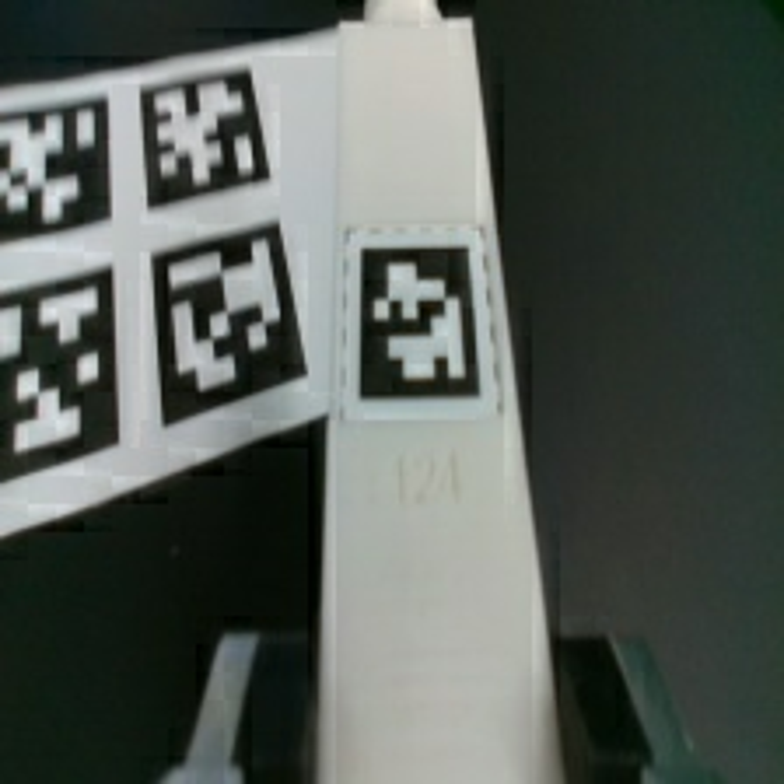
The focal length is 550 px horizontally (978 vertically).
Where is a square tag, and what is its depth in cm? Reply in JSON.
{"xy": [225, 309], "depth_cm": 20.3}
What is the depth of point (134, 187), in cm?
22.2
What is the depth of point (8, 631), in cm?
15.3
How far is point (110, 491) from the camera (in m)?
0.171
